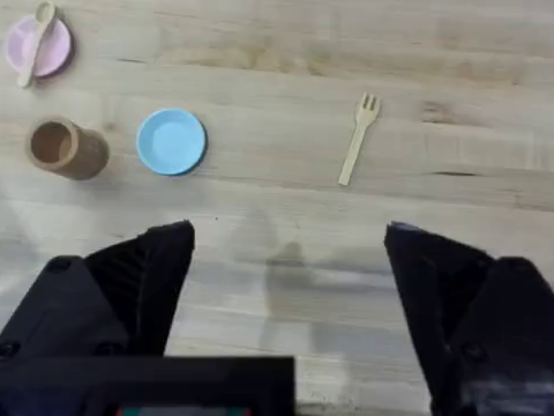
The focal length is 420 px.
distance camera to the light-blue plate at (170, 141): 49 centimetres
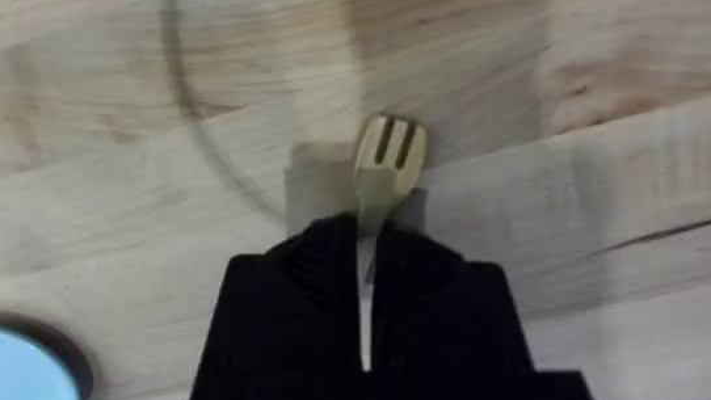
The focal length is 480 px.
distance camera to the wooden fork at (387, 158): 19 centimetres
